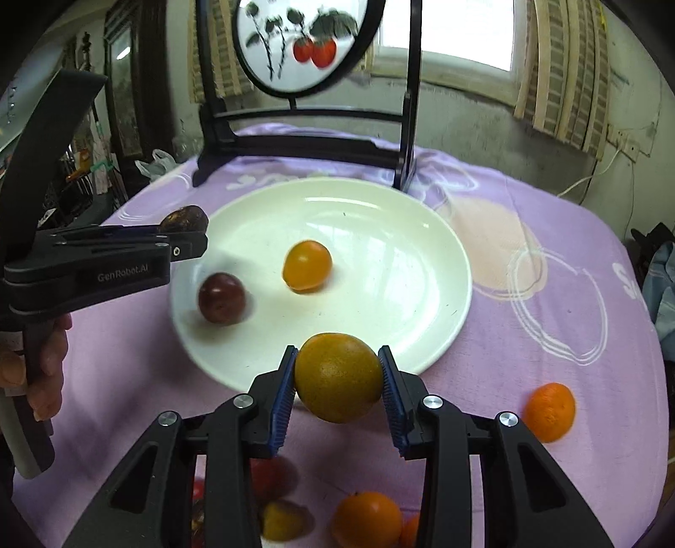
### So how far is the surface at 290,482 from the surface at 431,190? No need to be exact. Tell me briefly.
Roughly 37 centimeters in a straight line.

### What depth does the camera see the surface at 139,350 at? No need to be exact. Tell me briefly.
Looks like 18 centimeters.

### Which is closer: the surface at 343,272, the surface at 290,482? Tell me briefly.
The surface at 290,482.

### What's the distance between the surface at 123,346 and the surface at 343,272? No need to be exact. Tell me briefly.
Just about 22 centimeters.

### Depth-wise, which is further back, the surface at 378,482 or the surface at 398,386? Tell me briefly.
My answer is the surface at 378,482.

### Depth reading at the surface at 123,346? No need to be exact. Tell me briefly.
Somewhere near 18 centimeters.

